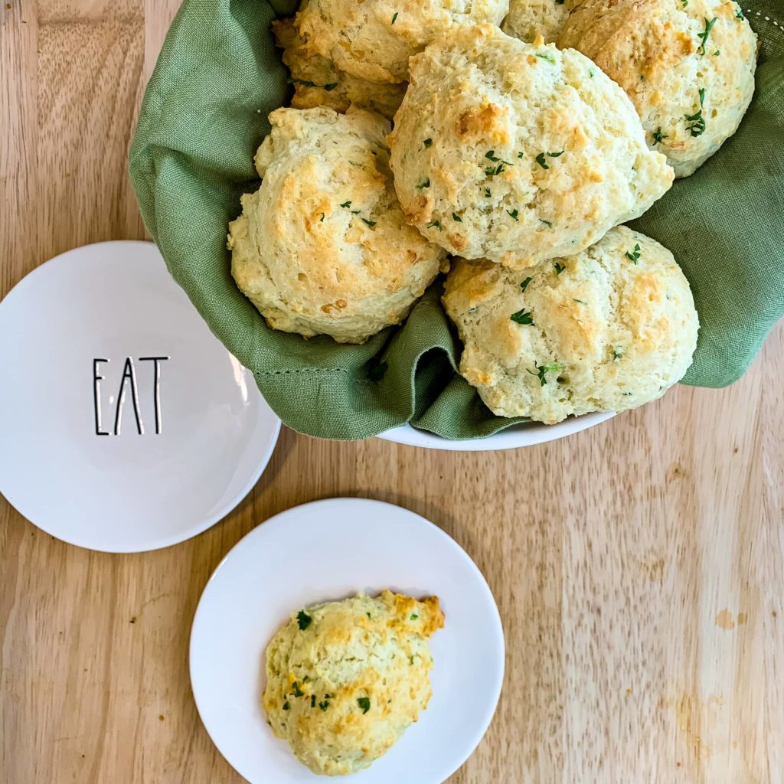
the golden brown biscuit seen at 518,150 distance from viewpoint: 34 centimetres
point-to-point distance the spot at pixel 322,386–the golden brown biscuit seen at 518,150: 11 centimetres
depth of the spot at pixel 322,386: 39 centimetres
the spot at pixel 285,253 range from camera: 36 centimetres
